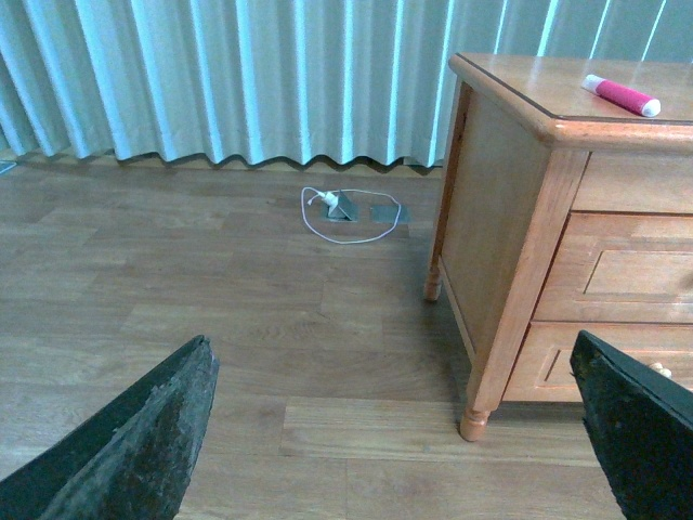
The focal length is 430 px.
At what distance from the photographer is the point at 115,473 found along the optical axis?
0.217ft

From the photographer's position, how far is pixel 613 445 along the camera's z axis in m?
0.084

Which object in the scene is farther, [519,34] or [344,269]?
[519,34]

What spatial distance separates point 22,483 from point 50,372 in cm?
88.9

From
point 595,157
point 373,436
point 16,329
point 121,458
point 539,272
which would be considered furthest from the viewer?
point 16,329

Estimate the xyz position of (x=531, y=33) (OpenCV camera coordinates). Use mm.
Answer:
(554, -698, 1283)

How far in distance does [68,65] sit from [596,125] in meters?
1.598

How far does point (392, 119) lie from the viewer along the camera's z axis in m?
1.492

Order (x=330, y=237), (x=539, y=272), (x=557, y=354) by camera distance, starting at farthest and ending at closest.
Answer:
(x=330, y=237) > (x=557, y=354) > (x=539, y=272)

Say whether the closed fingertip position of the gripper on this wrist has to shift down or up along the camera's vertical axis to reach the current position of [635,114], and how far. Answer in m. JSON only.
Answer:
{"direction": "up", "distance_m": 0.162}

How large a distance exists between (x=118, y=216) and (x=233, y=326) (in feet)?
2.056

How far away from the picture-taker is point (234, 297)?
97.9 cm

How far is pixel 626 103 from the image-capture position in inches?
16.25

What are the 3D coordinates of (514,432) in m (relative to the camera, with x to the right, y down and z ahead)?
(0.276, 0.273, 0.703)

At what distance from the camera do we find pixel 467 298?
2.310 ft

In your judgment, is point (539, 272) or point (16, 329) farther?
point (16, 329)

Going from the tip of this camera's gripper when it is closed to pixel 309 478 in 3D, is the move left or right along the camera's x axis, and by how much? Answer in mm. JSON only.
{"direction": "left", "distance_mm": 63}

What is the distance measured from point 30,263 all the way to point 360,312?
2.667ft

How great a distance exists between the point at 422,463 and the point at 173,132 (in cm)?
137.0

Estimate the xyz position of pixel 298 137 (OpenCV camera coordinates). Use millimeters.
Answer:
(-169, -456, 1526)

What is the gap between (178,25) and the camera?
1.329 m

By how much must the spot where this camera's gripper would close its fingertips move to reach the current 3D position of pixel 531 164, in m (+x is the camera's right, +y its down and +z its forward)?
(0.181, -0.126, 0.340)

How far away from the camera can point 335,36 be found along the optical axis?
1.351 metres

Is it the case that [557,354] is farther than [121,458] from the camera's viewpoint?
Yes

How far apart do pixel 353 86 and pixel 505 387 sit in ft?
3.838

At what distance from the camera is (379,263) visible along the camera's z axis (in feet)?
3.653

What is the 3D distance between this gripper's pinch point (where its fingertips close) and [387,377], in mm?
724
